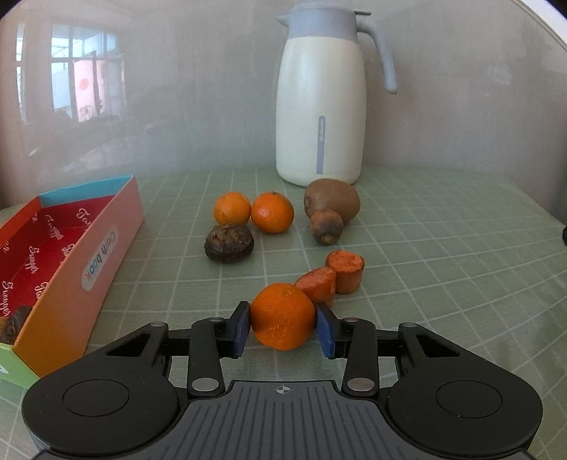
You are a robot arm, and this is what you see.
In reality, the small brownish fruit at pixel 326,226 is 0.031 m wide.
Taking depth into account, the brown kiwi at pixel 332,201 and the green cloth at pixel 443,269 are 0.127 m apart.
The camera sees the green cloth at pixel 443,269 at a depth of 0.215 m.
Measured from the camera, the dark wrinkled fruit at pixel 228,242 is 0.216 m away.
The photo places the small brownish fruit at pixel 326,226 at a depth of 0.235 m.
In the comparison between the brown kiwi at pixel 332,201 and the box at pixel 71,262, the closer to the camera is the box.
